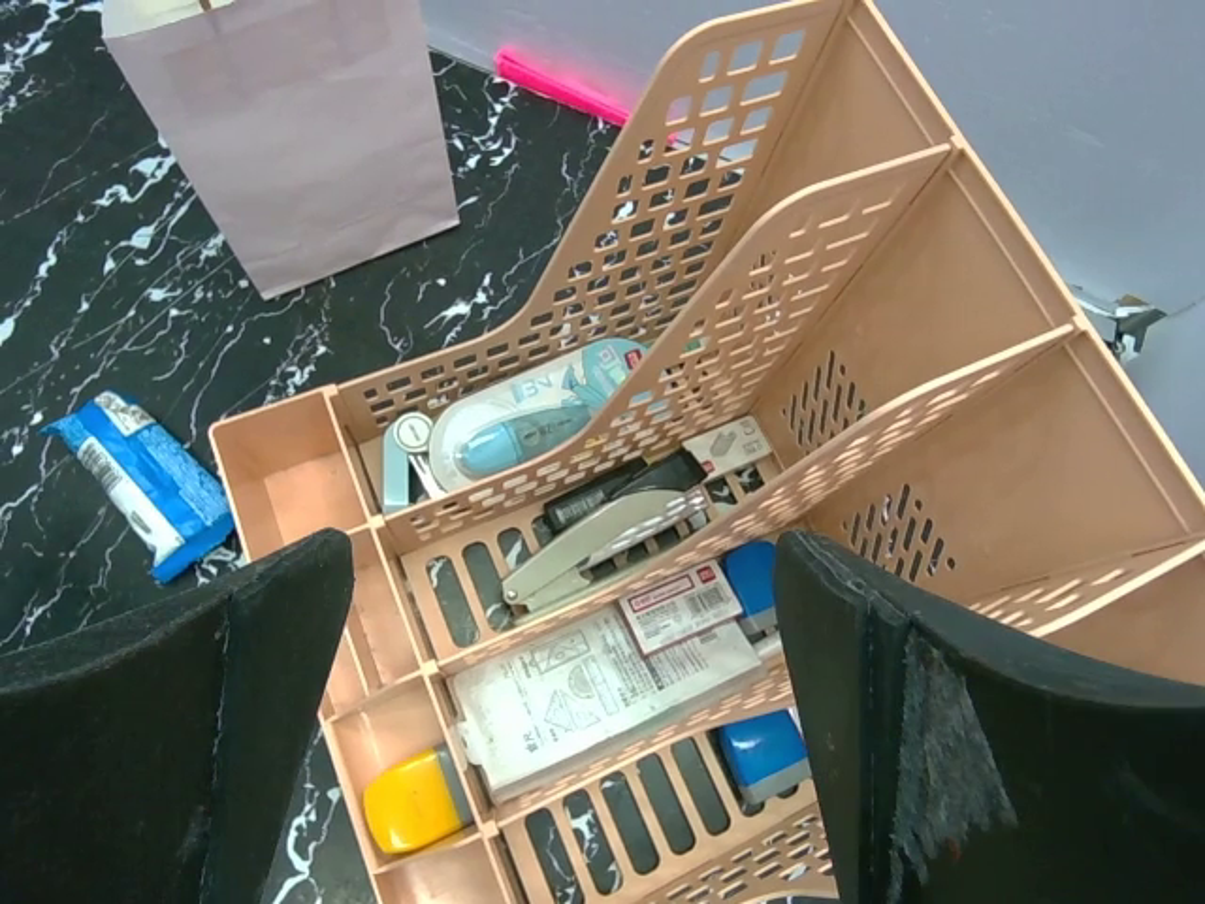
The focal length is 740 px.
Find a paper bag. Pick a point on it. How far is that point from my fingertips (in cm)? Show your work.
Where the fingertips would meet: pixel (563, 542), depth: about 14.9 cm
Paper bag: pixel (294, 108), depth: about 39.6 cm
Ahead = object depth - fingertip depth = 39.6 - 14.9 = 24.7 cm
Right of the fingertips: about -15.9 cm
Down from the fingertips: about -20.6 cm
Straight-line distance = sqrt(ahead^2 + right^2 + down^2) = sqrt(24.7^2 + (-15.9)^2 + (-20.6)^2) = 35.9 cm
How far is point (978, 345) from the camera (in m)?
0.301
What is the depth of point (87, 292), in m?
0.498
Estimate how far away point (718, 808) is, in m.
0.439
